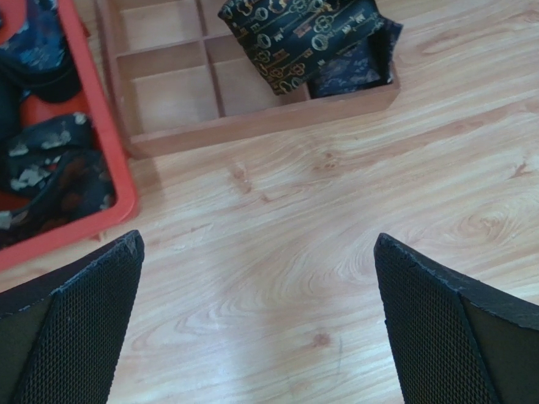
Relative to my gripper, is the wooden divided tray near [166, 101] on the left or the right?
From what I can see, left.
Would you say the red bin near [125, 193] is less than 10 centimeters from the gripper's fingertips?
no
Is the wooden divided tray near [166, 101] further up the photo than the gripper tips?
Yes.
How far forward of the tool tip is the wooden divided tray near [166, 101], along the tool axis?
25.5 centimeters more.
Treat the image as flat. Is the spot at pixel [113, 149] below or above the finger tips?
The spot at pixel [113, 149] appears above the finger tips in the image.
